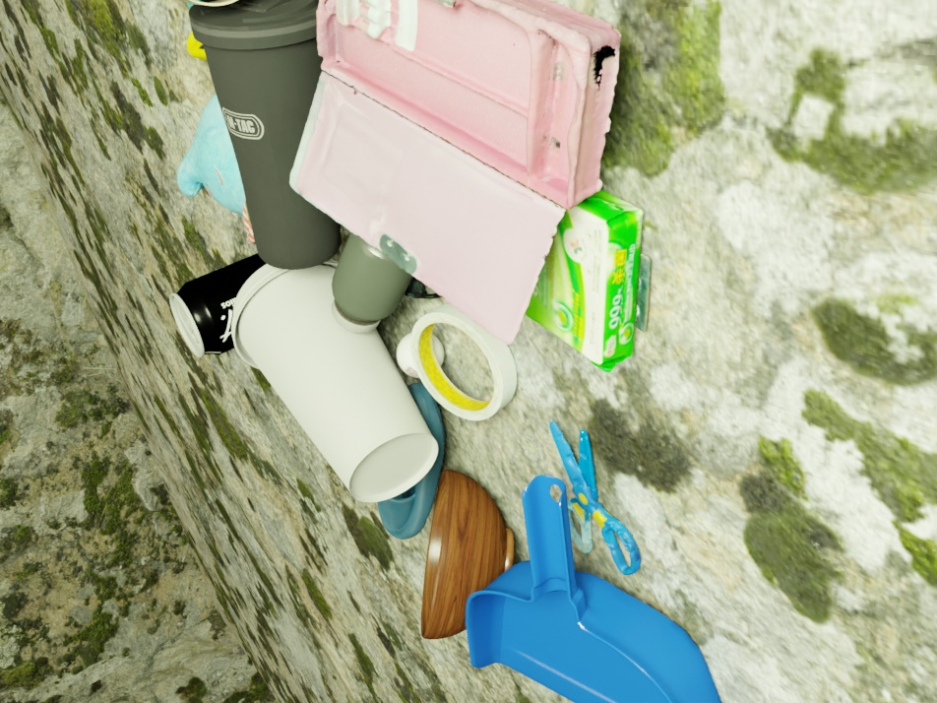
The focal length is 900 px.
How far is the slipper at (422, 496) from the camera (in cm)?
86.6
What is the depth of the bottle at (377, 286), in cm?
72.9
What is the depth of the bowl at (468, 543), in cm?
79.6
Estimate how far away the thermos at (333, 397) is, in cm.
79.6
